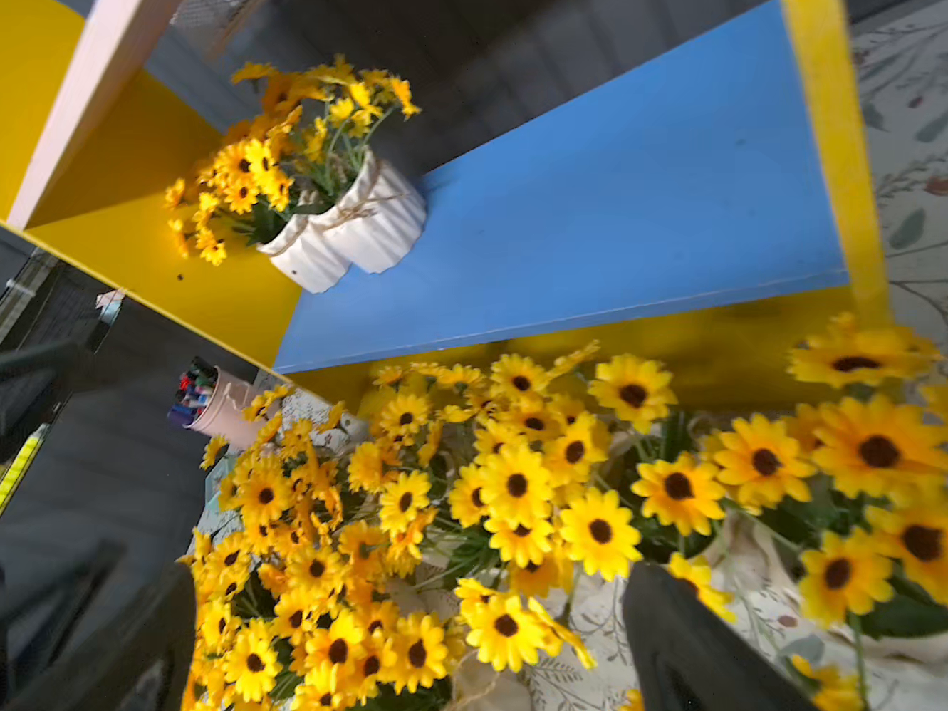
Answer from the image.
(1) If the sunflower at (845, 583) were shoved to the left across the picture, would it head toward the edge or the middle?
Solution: the middle
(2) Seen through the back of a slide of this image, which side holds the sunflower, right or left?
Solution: left
